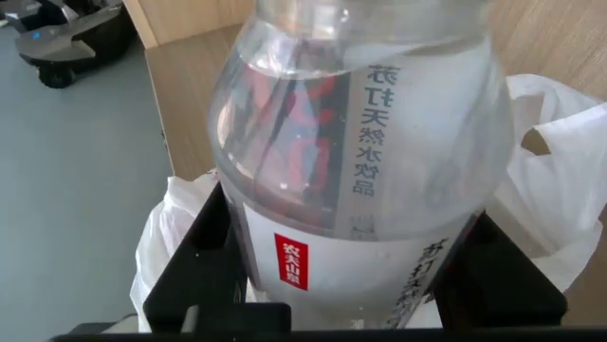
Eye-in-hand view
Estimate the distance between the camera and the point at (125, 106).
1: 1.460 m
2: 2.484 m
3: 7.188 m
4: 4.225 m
1
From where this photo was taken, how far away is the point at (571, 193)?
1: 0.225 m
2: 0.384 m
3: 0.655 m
1
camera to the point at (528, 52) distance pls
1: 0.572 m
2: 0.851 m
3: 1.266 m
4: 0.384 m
4
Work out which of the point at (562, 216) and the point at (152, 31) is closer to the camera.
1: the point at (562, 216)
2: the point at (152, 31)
1
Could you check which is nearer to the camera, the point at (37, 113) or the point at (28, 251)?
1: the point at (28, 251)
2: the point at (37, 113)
1
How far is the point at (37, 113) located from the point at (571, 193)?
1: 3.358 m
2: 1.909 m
2
